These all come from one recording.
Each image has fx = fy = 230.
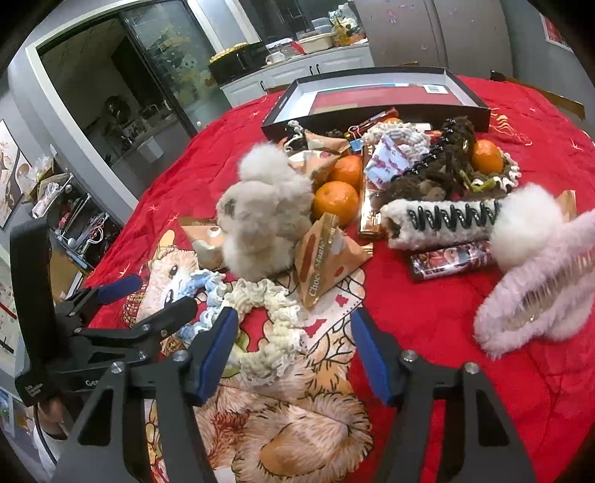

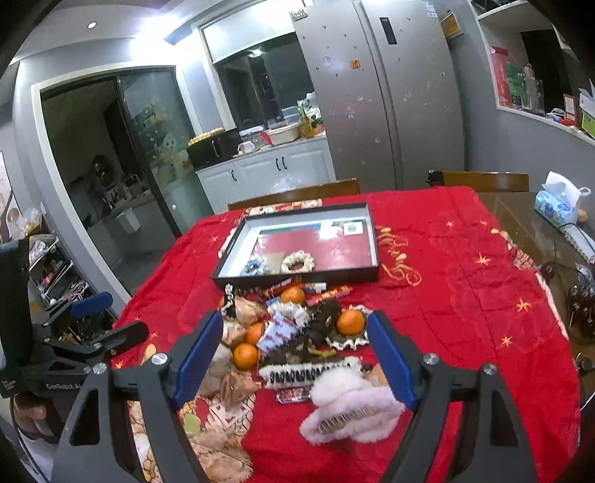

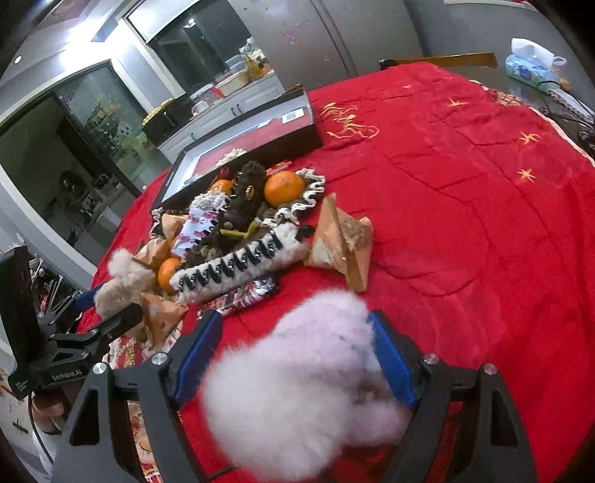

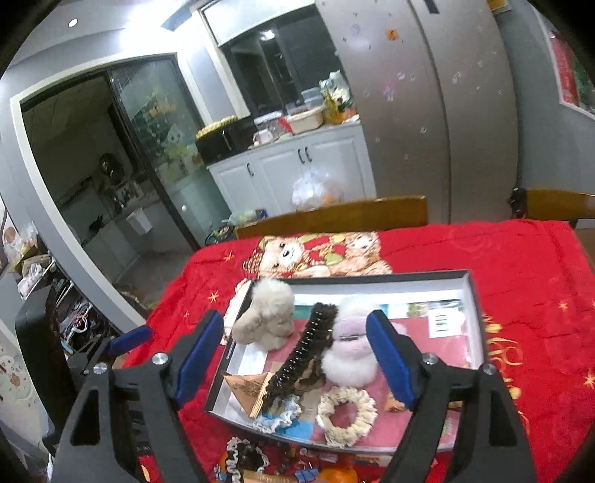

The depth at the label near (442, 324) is 8.9 inches.
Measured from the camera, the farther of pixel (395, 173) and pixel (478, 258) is pixel (395, 173).
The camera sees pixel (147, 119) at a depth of 51.3 inches.
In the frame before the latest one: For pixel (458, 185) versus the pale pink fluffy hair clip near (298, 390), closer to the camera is the pale pink fluffy hair clip near (298, 390).
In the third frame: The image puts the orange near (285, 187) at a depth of 8.0 inches.
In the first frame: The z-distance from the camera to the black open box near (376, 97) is 11.7 inches.
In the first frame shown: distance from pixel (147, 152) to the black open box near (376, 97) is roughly 110.7 inches
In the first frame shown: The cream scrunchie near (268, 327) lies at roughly 5.8 inches from the camera.
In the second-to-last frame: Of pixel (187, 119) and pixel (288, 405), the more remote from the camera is pixel (187, 119).
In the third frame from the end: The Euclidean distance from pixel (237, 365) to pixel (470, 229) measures 19.8 inches.
